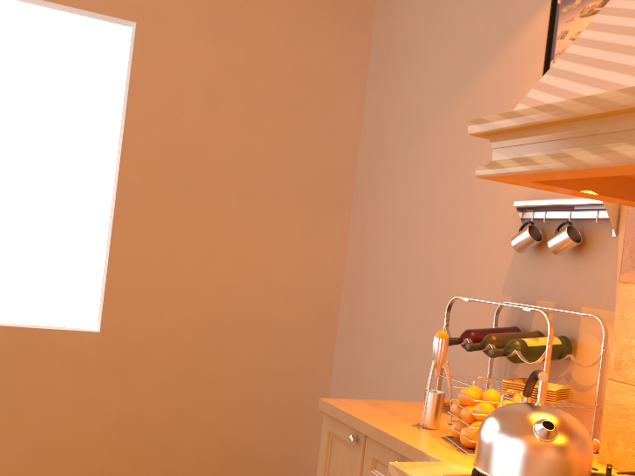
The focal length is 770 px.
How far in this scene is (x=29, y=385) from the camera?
3.26 metres

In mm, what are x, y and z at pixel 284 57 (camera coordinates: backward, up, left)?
(-3693, 853, 156)

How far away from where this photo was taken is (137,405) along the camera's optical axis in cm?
344

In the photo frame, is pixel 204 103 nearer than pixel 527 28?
No

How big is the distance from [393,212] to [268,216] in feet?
2.00

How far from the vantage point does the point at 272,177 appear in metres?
3.68

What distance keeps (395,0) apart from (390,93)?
0.46 m

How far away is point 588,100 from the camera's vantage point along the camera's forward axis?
1404 mm

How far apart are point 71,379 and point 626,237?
2371mm

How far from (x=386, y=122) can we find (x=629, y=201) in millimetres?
1909

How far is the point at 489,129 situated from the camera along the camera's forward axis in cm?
168

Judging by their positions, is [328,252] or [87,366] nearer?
[87,366]

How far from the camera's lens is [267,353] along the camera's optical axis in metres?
3.69

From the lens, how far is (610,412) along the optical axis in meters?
1.97

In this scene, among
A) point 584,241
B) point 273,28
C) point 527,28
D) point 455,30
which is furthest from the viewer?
point 273,28

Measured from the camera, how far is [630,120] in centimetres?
136

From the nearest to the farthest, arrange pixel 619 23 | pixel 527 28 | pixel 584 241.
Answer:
1. pixel 619 23
2. pixel 584 241
3. pixel 527 28

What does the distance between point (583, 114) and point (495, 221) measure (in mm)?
1372

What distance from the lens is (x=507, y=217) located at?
271 cm

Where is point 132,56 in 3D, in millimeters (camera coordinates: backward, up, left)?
(-3409, 791, 802)

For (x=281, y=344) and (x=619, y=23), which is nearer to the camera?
(x=619, y=23)

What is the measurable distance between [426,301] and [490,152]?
2.18 ft

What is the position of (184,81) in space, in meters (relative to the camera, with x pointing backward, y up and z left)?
(-3.50, 0.70, 0.60)
